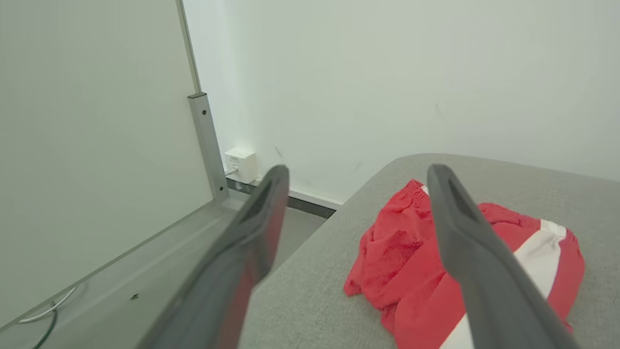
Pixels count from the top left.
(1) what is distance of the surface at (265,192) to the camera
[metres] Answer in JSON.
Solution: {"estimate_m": 0.094}
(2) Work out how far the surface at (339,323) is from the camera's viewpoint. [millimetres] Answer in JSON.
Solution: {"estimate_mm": 289}
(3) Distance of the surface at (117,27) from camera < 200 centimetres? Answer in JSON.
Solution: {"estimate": true}
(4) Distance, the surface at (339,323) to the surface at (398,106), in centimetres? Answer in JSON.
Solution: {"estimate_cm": 55.0}
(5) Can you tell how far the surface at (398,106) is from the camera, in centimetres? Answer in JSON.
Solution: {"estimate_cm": 73.5}
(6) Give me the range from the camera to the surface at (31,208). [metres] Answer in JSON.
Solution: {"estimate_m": 0.681}
